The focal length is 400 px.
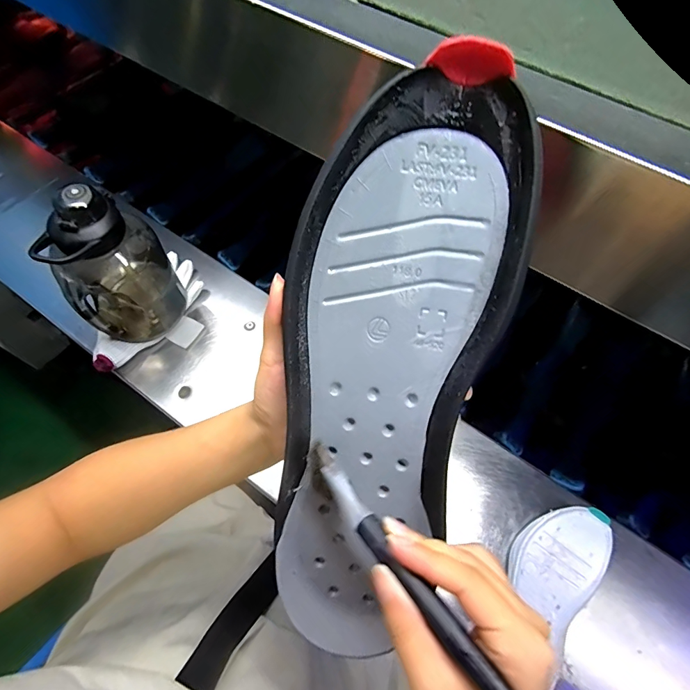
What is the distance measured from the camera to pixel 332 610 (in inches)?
11.02

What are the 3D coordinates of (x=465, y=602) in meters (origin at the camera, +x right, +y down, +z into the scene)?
(0.055, 0.117, 0.182)

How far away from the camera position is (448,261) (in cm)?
22.6

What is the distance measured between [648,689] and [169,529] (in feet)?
1.808

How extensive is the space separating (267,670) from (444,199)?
0.382 meters

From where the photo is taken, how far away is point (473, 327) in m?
0.231

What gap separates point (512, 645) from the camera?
0.171 m

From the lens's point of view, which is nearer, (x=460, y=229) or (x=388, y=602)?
(x=388, y=602)

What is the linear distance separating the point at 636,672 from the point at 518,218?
0.526 meters

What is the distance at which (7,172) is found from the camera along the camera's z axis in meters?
0.754

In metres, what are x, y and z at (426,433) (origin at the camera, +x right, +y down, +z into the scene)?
(0.049, 0.054, 0.243)

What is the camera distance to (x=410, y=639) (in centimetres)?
18.6

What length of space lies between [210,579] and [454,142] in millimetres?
456

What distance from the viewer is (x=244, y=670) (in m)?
0.319

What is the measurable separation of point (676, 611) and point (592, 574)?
0.105 metres

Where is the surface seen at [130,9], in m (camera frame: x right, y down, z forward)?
(-0.193, -0.302, 0.360)

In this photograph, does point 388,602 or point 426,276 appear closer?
point 388,602

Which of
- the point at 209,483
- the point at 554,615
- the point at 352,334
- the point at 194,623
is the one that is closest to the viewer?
the point at 352,334

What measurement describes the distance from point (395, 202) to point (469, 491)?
424mm

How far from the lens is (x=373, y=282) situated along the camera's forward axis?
0.236 metres

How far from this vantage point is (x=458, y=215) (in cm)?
21.7

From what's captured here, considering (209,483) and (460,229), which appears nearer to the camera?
(460,229)

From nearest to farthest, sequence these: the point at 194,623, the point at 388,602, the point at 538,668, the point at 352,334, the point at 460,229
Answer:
the point at 538,668 < the point at 388,602 < the point at 460,229 < the point at 352,334 < the point at 194,623
